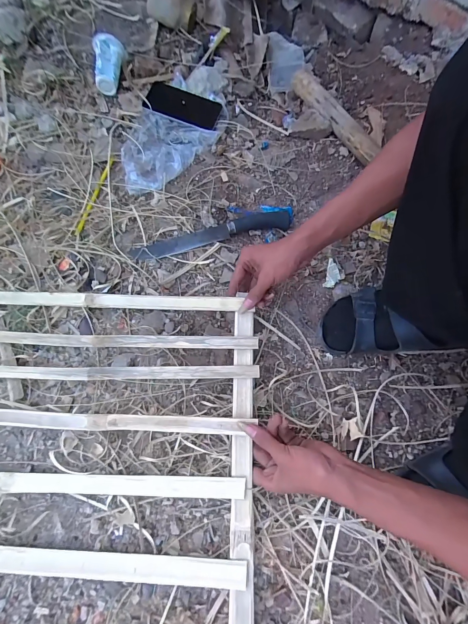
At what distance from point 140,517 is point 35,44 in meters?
0.99

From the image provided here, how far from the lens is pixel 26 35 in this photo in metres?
0.68

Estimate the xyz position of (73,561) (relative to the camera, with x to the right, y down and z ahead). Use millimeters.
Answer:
(-198, 309, 365)

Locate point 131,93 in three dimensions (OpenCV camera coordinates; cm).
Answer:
(-22.0, -47.0, 63.5)

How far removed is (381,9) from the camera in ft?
2.47

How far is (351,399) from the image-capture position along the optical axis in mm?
457

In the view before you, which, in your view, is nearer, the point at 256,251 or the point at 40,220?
the point at 256,251

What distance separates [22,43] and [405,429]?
1114 mm

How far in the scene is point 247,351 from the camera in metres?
0.44

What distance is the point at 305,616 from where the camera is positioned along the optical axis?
36.7cm

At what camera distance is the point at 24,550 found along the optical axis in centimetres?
37.2

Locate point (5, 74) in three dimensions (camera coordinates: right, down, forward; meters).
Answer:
(-0.483, -0.502, 0.626)

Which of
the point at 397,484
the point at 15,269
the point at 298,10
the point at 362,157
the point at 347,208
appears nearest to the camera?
the point at 397,484

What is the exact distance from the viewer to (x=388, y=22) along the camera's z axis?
2.498 feet

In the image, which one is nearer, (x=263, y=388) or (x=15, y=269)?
(x=263, y=388)

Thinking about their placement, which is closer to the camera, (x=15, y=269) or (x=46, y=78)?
(x=15, y=269)

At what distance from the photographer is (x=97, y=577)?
36.2cm

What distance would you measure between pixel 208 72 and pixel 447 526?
86.4cm

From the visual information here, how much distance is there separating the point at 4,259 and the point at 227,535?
56.1 cm

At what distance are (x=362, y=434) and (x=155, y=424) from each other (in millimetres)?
294

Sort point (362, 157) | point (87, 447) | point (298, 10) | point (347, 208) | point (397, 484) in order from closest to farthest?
point (397, 484), point (347, 208), point (87, 447), point (362, 157), point (298, 10)

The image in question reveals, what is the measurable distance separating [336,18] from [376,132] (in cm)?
48.4

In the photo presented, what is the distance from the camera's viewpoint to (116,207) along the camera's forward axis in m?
0.56
